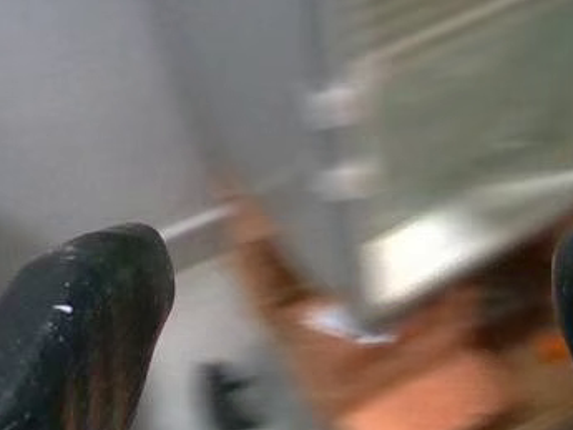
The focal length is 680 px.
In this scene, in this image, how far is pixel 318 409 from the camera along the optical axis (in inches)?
35.57

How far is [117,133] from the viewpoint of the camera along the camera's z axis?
3.188 ft

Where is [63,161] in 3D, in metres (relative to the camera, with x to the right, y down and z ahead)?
(-0.319, -0.074, 0.968)

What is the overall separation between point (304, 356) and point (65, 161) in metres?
0.440

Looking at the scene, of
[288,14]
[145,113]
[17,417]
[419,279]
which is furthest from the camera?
[145,113]

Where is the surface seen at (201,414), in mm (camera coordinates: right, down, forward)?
(-123, 287, 963)

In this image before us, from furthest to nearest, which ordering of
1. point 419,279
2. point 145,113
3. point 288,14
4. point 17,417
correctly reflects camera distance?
1. point 145,113
2. point 419,279
3. point 288,14
4. point 17,417

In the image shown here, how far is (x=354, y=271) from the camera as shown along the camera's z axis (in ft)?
2.199

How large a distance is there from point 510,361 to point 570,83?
0.388m

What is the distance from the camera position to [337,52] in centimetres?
48.8

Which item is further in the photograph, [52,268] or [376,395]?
[376,395]

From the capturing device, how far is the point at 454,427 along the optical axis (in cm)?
82.2

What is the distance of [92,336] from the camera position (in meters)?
0.072

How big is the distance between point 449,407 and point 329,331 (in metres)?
0.193

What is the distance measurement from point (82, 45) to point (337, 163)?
492 mm

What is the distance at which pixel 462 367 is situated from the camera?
0.871 m

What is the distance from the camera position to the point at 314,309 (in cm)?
81.3

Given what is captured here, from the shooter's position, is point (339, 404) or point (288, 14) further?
point (339, 404)

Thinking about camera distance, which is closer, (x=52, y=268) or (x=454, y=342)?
(x=52, y=268)

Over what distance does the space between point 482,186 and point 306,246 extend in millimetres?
242

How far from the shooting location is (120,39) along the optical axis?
901 mm

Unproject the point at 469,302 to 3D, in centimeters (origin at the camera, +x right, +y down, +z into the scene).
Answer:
(22.8, 11.2, 83.8)

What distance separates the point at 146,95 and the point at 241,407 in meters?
0.463
